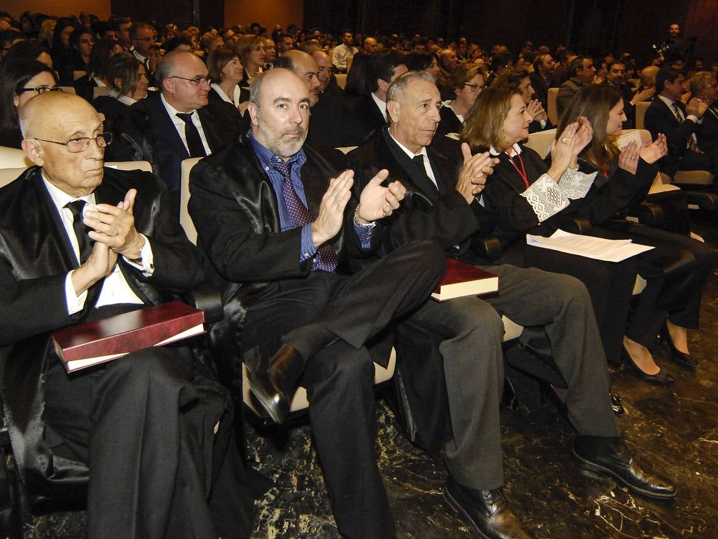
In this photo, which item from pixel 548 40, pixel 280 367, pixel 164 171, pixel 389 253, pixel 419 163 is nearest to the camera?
pixel 280 367

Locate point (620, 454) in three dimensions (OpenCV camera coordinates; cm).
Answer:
(91, 64, 212)

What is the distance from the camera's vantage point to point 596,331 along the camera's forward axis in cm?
216

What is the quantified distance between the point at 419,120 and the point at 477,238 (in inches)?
20.5

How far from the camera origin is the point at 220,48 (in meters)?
4.84

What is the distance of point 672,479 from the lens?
2.14 metres

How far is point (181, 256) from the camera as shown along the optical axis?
192 centimetres

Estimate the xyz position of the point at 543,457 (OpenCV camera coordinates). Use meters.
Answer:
(0.69, 0.70, 2.28)

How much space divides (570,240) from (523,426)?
2.81 feet

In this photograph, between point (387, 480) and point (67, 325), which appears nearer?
point (67, 325)

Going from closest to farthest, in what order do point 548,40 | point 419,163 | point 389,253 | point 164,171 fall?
point 389,253, point 419,163, point 164,171, point 548,40

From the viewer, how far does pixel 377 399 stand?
260cm

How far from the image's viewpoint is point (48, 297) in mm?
1637

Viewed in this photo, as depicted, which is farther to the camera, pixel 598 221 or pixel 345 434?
pixel 598 221

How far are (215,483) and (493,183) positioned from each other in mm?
1598

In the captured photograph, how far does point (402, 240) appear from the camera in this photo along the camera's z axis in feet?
7.45

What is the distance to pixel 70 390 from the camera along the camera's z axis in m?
1.66

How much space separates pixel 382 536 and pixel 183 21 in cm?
1623

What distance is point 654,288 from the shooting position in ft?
9.01

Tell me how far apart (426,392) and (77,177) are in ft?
4.19

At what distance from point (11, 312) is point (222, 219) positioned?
67cm

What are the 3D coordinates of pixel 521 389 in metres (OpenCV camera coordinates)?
(0.71, 0.52, 2.67)

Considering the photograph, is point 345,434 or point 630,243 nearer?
point 345,434
